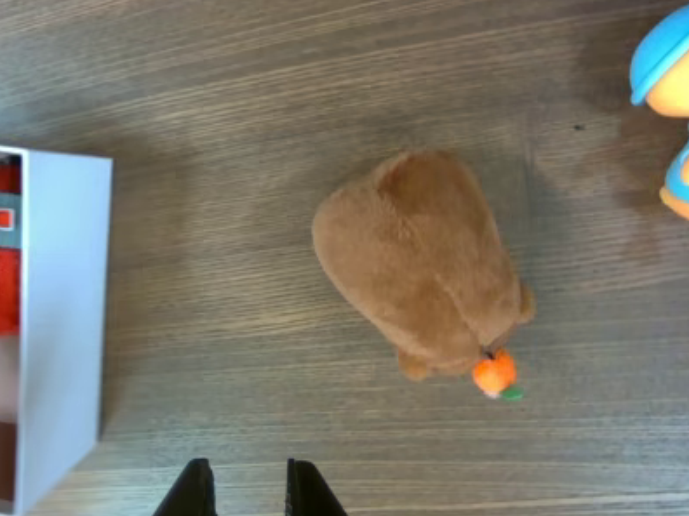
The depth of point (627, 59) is 32 centimetres.
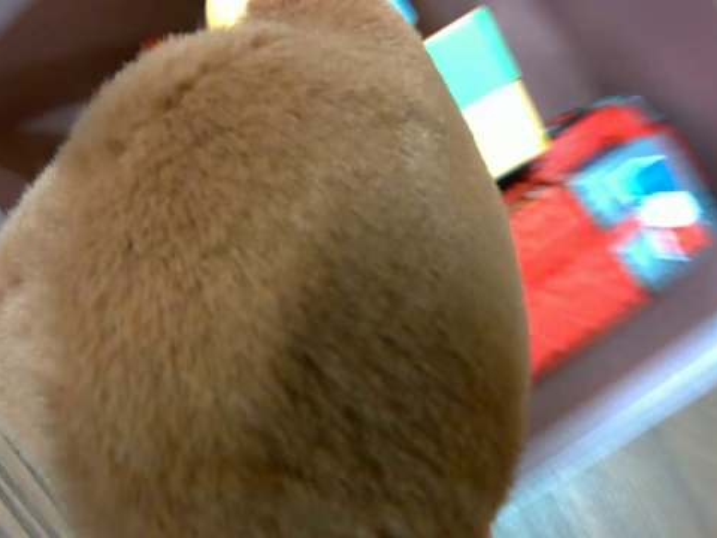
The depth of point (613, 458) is 24 centimetres.
